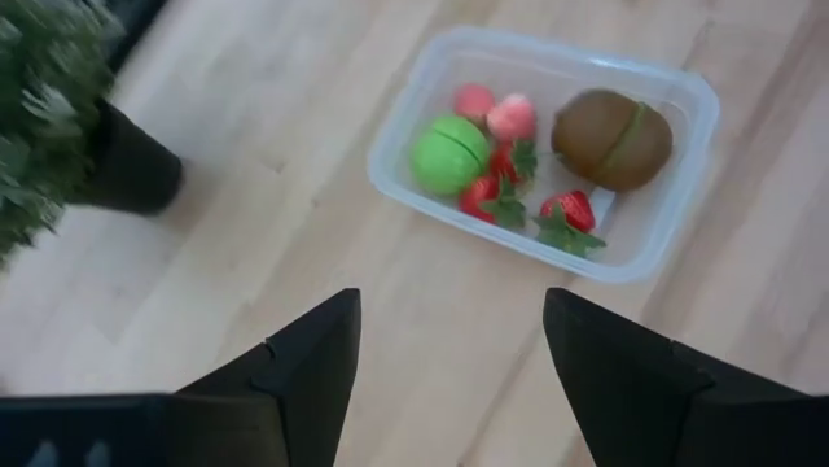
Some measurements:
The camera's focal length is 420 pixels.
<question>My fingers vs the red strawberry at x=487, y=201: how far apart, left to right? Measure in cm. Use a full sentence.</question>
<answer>I need to move sideways to line up with the red strawberry at x=487, y=201, and the move is 3.2 cm right.</answer>
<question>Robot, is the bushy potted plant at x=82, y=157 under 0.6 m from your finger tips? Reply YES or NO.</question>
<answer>YES</answer>
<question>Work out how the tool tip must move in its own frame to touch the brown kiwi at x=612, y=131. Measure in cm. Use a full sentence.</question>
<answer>In the gripper's frame, the offset from the fingertips to the brown kiwi at x=612, y=131 is 9.5 cm right, 3.2 cm up and 13.6 cm forward.</answer>
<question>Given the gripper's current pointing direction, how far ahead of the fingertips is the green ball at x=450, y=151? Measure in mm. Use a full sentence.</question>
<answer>In the pointing direction, the distance still to close between the jaws and the green ball at x=450, y=151 is 166 mm.</answer>
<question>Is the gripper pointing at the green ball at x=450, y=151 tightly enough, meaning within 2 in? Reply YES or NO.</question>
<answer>YES</answer>
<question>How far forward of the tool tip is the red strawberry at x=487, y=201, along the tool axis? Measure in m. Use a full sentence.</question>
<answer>Looking down the gripper's axis, the fingertips are behind the red strawberry at x=487, y=201 by 0.151 m.</answer>
